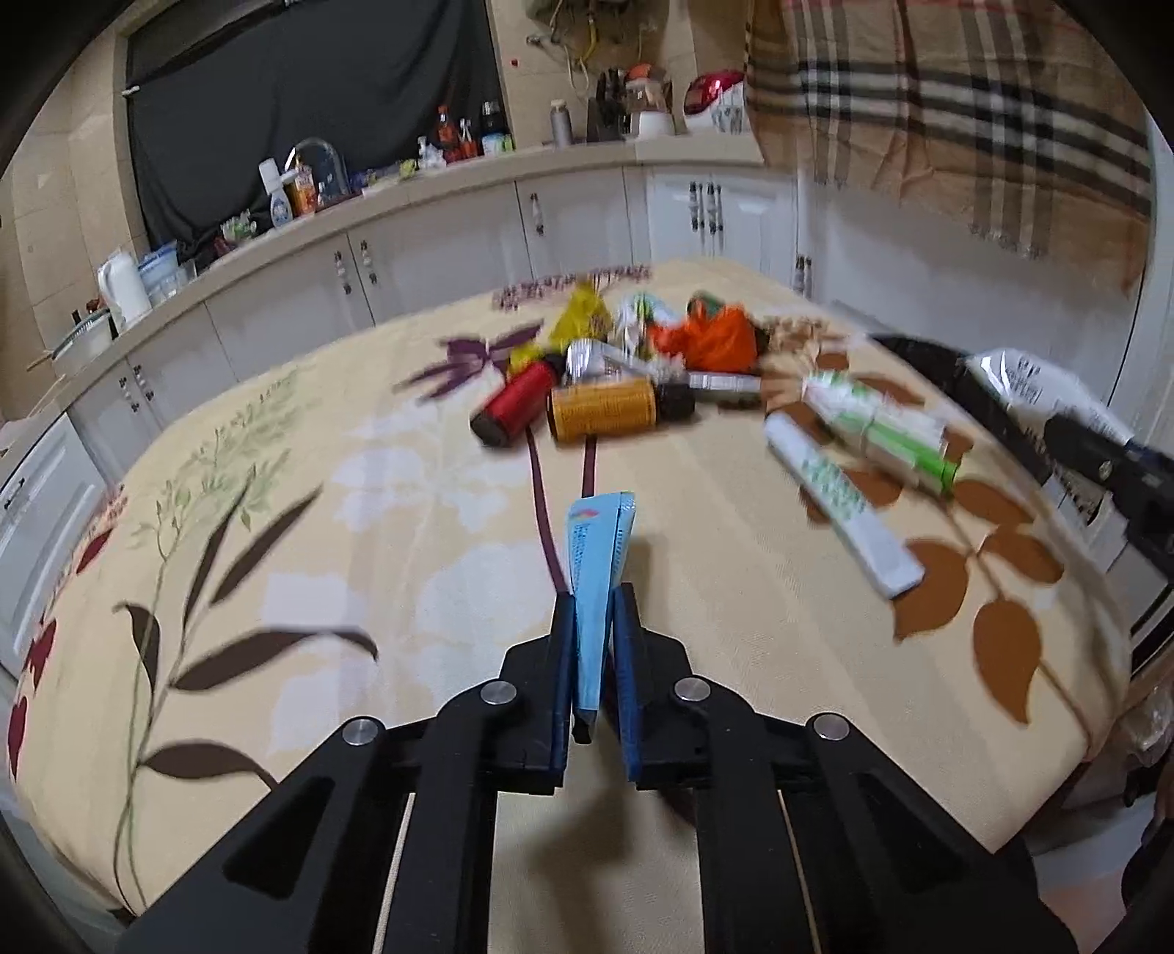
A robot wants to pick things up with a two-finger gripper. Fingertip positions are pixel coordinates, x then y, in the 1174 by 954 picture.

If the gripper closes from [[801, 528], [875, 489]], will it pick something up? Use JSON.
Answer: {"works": true}

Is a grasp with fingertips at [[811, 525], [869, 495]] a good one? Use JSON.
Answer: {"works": true}

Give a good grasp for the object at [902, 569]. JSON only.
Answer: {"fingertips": [[797, 517], [866, 486]]}

